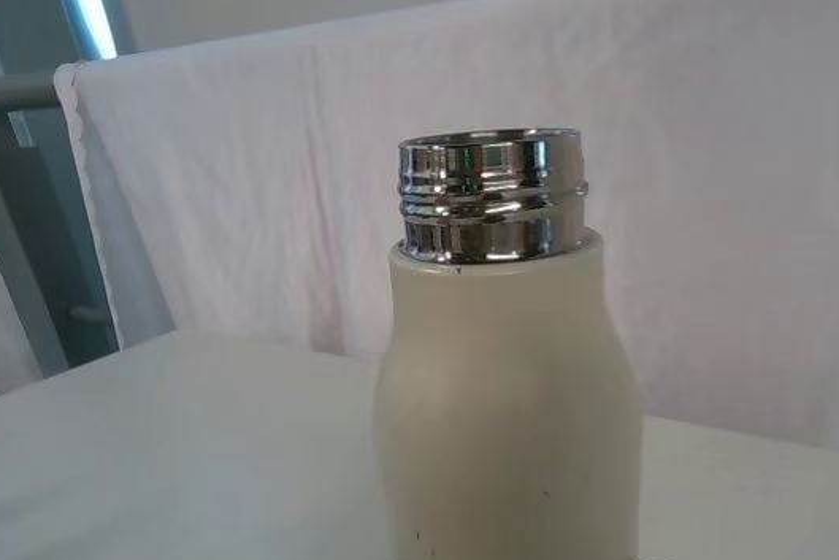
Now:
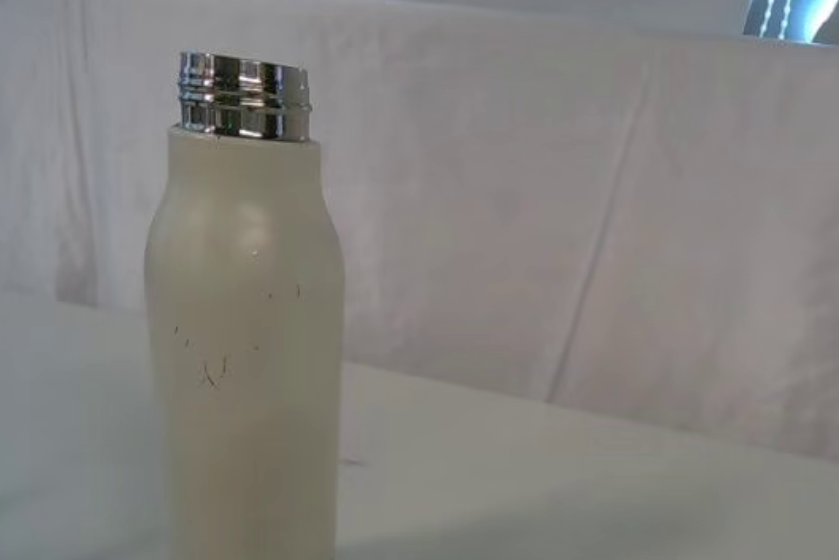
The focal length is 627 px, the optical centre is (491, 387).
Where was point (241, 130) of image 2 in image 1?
[490, 254]
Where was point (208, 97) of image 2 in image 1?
[440, 210]
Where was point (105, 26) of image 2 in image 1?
[335, 77]
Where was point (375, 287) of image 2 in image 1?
[618, 315]
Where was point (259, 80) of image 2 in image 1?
[512, 171]
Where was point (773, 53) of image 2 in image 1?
out of view
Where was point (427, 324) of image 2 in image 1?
[682, 353]
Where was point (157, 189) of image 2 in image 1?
[389, 230]
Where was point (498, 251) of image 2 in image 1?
[774, 262]
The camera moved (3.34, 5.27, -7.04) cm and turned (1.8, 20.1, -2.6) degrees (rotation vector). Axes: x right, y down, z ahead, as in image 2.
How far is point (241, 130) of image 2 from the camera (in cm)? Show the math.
Match in image 1: (490, 254)
Lens distortion: small
With the camera's turn undone = (490, 254) rotated by (-1.8, -20.1, 2.6) degrees = (267, 262)
Disparity in y = 262 - 130 = 132 px
Pixels from centre = 262 - 387 = -125 px
Depth = (focal length * move down - pixels from centre * move ahead) / disparity = (627 * 5.27 - (-125) * (-7.04)) / 132 = (3304.29 - 880) / 132 = 2424.29 / 132 = 18.4 cm
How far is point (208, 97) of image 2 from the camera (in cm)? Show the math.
Match in image 1: (440, 210)
Lens distortion: small
With the camera's turn undone = (440, 210) rotated by (-1.8, -20.1, 2.6) degrees = (212, 208)
Disparity in y = 208 - 97 = 111 px
Pixels from centre = 208 - 387 = -179 px
Depth = (focal length * move down - pixels from centre * move ahead) / disparity = (627 * 5.27 - (-179) * (-7.04)) / 111 = (3304.29 - 1260.16) / 111 = 2044.13 / 111 = 18.4 cm
